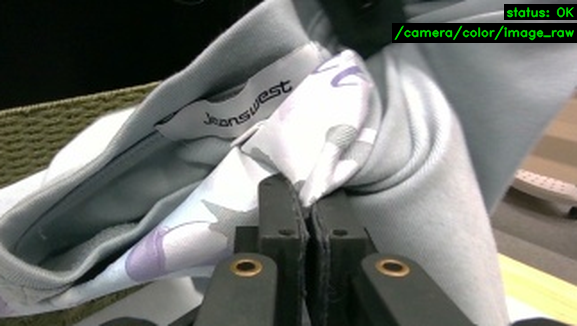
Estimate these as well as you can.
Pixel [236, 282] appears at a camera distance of 6.5 cm.
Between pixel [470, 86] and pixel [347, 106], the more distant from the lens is pixel [470, 86].
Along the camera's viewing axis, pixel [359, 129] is 10.1 cm out.
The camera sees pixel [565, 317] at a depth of 38.4 cm.
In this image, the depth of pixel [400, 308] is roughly 6.0 cm.
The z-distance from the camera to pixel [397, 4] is 11.8 cm.
